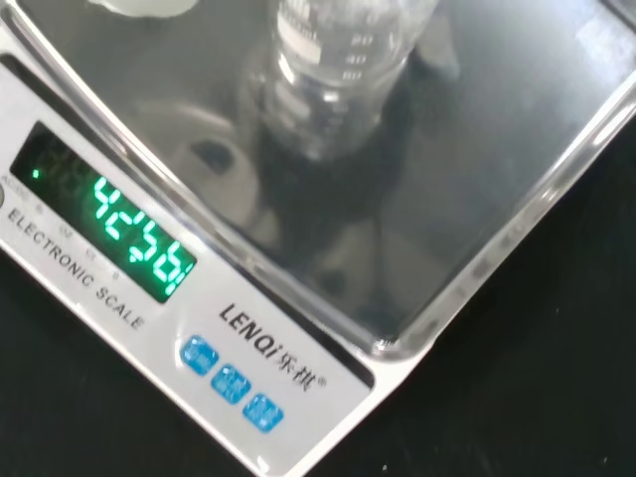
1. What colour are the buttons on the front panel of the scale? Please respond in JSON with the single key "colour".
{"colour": "blue"}
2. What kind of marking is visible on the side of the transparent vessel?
White graduations with numbers
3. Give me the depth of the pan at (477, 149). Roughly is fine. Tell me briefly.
About 20 cm from the camera.
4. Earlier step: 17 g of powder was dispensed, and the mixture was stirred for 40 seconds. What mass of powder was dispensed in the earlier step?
17 g
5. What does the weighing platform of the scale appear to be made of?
The weighing platform appears to be made of shiny metal.
